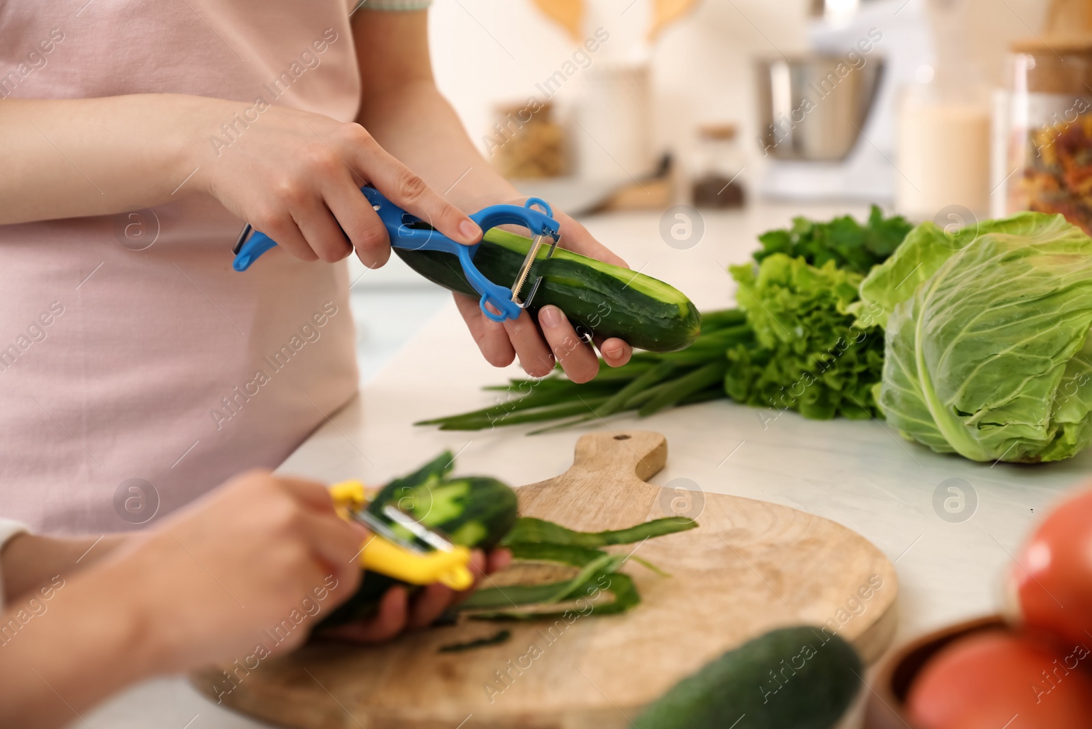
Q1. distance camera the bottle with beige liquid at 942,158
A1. 154.7cm.

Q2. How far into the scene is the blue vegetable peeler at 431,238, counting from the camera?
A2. 83.7cm.

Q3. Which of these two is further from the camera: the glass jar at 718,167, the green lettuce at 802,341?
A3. The glass jar.

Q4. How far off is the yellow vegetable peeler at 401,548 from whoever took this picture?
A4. 68.0cm.

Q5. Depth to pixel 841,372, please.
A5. 98.0cm.

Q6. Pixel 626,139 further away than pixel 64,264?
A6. Yes.

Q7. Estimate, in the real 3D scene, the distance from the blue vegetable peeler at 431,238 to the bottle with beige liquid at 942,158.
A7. 86.5cm.

